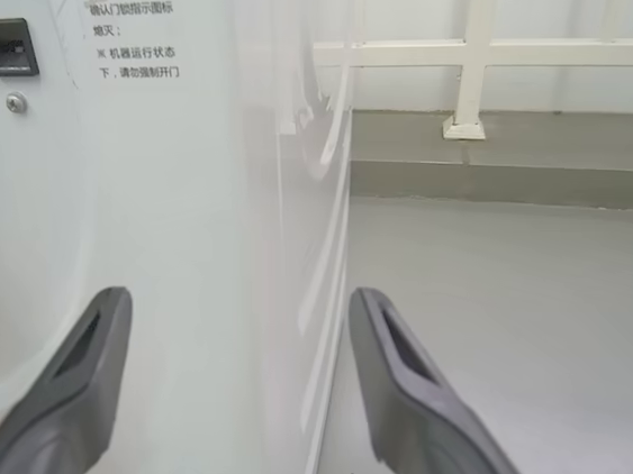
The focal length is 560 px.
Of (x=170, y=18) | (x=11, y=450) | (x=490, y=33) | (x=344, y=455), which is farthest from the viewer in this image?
(x=490, y=33)

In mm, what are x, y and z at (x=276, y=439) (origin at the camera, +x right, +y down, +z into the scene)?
(-22, 104, 289)

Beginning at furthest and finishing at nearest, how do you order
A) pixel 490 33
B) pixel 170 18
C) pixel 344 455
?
pixel 490 33, pixel 344 455, pixel 170 18

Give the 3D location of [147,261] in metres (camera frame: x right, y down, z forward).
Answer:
(-0.066, 0.010, 0.208)

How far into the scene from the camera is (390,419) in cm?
8.3

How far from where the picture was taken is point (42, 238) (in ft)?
0.765

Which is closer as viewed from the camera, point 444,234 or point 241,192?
point 241,192

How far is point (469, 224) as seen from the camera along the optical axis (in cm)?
96.0

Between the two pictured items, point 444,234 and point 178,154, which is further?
point 444,234

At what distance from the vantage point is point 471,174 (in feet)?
3.273

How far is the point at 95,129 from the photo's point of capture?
17.9 centimetres

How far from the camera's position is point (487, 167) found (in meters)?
0.995

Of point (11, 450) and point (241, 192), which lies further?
point (241, 192)

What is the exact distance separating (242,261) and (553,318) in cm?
65.9

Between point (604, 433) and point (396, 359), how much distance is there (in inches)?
24.63

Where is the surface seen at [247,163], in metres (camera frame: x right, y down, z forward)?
(-0.024, -0.025, 0.185)

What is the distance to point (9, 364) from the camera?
290 mm

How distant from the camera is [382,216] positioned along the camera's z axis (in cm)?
98.5

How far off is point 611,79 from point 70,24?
44.91 inches

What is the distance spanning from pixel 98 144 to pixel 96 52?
0.108ft

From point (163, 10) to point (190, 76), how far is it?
0.021 metres

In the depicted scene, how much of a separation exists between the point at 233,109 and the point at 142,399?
0.156m

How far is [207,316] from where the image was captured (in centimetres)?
22.0
